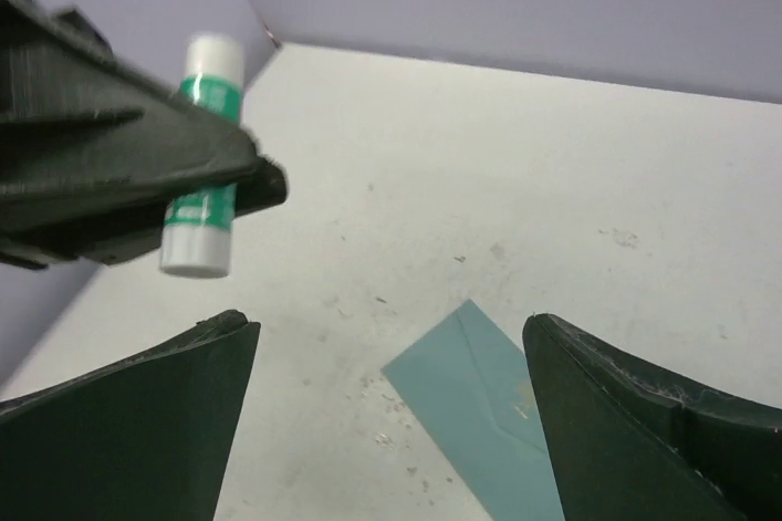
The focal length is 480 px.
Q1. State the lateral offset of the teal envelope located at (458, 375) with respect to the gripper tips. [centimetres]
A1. 5.8 centimetres right, roughly.

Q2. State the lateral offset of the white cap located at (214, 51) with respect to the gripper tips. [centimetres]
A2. 5.3 centimetres left, roughly.

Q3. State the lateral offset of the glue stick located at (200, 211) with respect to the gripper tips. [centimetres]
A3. 5.3 centimetres left, roughly.

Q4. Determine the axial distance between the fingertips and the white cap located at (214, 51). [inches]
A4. 2.4 inches more.

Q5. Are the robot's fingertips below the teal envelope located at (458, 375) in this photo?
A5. No.

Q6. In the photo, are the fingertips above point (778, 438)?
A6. Yes.

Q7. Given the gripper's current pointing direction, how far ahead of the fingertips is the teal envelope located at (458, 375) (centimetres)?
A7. About 12.1 centimetres along the axis.

